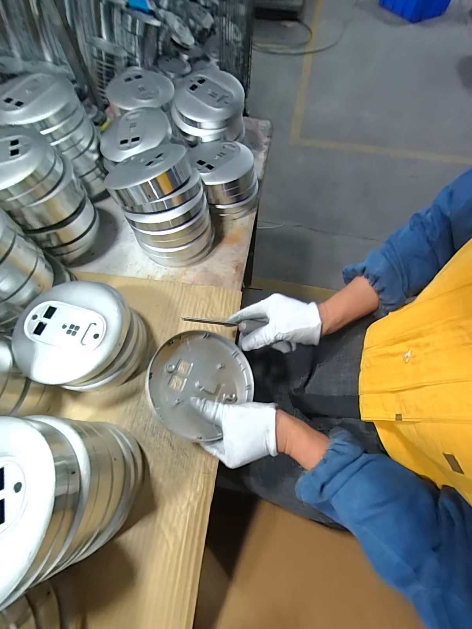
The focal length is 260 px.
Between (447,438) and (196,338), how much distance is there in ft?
0.916

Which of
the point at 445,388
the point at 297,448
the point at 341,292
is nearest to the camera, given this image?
the point at 445,388

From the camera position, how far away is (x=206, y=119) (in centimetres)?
49.3

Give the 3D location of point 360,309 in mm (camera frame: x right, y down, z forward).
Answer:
(166, -7, 349)

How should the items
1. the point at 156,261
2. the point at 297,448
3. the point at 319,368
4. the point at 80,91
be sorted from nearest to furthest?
the point at 297,448 < the point at 319,368 < the point at 156,261 < the point at 80,91

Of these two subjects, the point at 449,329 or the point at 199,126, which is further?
the point at 199,126

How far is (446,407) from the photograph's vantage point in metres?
0.202

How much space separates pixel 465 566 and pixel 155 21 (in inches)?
62.13

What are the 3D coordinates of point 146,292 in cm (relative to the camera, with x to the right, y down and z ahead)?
(-15.3, -3.8, 44.7)

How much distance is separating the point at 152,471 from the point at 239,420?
150 mm

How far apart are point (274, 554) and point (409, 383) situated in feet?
1.313

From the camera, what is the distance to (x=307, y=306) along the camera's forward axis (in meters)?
0.363

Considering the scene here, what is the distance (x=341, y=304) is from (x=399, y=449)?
0.178m

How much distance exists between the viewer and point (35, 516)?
0.647 feet

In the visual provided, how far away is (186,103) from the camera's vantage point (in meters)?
0.494

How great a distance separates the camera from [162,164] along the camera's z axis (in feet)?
1.207

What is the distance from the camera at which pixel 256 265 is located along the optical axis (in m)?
1.271

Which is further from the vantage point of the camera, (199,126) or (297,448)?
(199,126)

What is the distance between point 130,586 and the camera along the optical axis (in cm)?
29.5

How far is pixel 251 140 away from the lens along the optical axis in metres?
0.622

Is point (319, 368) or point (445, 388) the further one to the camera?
point (319, 368)

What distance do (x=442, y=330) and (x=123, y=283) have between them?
17.53 inches

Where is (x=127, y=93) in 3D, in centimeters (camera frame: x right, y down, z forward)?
(-21.3, -43.6, 51.5)
